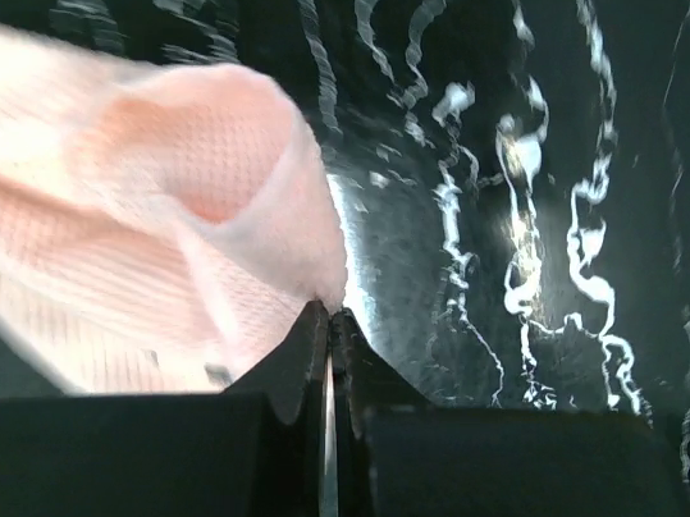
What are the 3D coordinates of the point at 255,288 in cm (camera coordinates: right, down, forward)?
(-3.2, 1.1, 17.9)

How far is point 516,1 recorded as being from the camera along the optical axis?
0.24m

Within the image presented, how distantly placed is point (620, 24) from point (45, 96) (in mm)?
267

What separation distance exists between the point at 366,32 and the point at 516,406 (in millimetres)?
217

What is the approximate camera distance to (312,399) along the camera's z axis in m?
0.08

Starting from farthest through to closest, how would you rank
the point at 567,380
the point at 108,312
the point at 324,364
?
the point at 567,380 → the point at 108,312 → the point at 324,364

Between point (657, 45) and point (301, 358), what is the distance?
265 mm

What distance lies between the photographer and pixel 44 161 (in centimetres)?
18.8

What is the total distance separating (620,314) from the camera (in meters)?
0.28

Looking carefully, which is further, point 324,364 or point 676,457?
point 676,457

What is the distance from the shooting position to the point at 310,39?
229 mm

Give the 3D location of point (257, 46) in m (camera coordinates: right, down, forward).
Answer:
(-0.040, -0.097, 0.227)

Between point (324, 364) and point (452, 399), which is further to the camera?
point (452, 399)

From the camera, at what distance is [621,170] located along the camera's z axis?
0.876 feet

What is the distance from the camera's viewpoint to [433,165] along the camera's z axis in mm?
250

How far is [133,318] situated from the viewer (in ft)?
0.64

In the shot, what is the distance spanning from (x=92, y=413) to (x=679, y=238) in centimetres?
32.2

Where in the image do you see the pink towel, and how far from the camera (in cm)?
(120, 237), 19.3 cm
